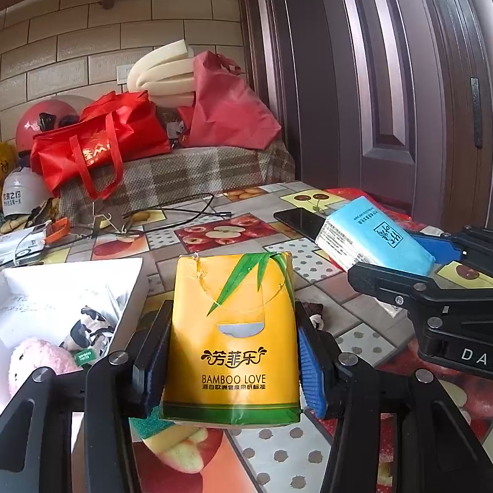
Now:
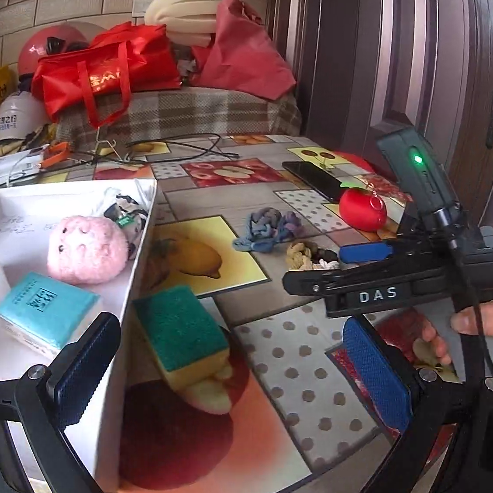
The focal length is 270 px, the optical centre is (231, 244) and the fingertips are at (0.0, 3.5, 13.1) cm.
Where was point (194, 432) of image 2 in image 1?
[169, 488]
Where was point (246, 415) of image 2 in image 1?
[216, 474]
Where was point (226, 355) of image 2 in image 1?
[199, 421]
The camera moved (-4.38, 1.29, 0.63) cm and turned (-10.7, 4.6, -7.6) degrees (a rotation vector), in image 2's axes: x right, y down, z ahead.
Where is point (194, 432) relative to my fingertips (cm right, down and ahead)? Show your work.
In image 1: (169, 488)
Lens distortion: too large to triangulate
Depth by eye: about 12.1 cm
Right of the camera: about -2.0 cm
Down from the camera: about 10.3 cm
Offset = (right, down, depth) - fingertips = (-2.0, 10.3, 12.1) - (0.0, 3.5, 13.1) = (-2.0, 6.8, -1.0) cm
Between the fingers? no
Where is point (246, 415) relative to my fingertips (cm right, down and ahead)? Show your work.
In image 1: (216, 474)
Lens distortion: too large to triangulate
Depth by eye: about 13.2 cm
Right of the camera: about 0.9 cm
Down from the camera: about 9.8 cm
Offset = (right, down, depth) - fingertips = (0.9, 9.8, 13.2) - (0.0, 3.5, 13.1) = (0.9, 6.3, 0.1) cm
Between the fingers? no
